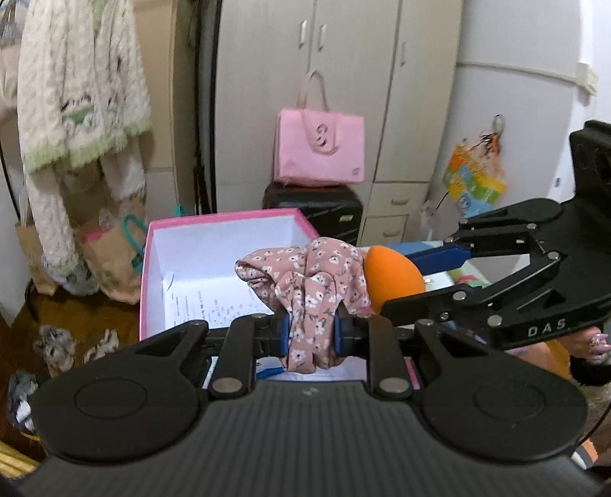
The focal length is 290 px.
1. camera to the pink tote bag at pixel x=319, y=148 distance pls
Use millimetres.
It's roughly 971 mm from the lens.
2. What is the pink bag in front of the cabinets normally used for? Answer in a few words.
Carrying personal belongings
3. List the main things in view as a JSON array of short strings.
["black gripper in the foreground", "patterned cloth", "white box with a coloured rim", "orange rounded object", "second black gripper", "handbag", "black case", "tall cabinets", "hanging knitted garment", "paper bags", "shoes", "colourful bag on a wall hook"]
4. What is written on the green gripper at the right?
That gripper is black; it reads "DLAS".
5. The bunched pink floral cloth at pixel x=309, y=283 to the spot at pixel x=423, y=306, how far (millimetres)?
Approximately 60 mm.
